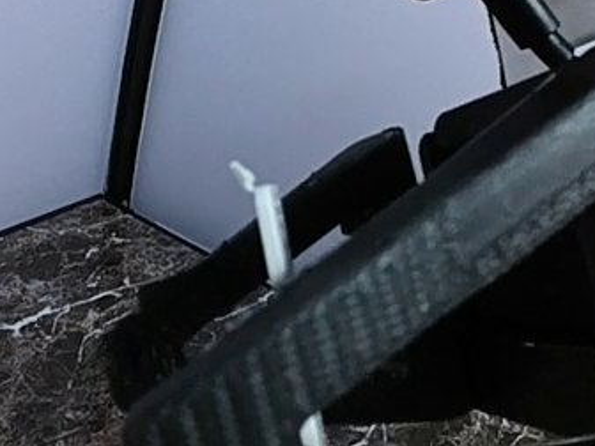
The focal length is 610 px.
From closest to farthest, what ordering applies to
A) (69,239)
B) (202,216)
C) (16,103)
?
(16,103) → (69,239) → (202,216)

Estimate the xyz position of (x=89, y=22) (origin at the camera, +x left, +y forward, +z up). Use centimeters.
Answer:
(27.5, 73.3, 25.7)

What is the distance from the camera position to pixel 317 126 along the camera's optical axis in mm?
749

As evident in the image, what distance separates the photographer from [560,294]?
4.32 inches

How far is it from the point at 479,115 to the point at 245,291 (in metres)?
0.055

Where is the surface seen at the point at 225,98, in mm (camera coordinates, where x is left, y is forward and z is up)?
(97, 804, 167)

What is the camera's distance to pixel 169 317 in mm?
109

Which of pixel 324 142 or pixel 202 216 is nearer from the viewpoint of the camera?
pixel 324 142

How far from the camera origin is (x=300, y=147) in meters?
0.771

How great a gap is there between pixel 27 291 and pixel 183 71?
0.377 metres

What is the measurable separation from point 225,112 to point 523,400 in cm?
73.3

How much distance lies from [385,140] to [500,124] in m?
0.067

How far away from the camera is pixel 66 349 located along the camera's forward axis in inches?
22.22

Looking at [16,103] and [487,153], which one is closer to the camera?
[487,153]

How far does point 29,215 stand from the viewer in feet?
2.545

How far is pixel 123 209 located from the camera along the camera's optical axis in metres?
0.842

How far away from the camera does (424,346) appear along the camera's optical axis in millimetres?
129

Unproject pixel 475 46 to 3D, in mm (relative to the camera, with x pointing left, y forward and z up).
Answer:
(-195, 627, 191)

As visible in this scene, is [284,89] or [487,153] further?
[284,89]

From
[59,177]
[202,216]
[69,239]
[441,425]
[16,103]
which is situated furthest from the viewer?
[202,216]

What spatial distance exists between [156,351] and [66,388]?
471 millimetres

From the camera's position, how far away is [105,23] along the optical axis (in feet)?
2.504
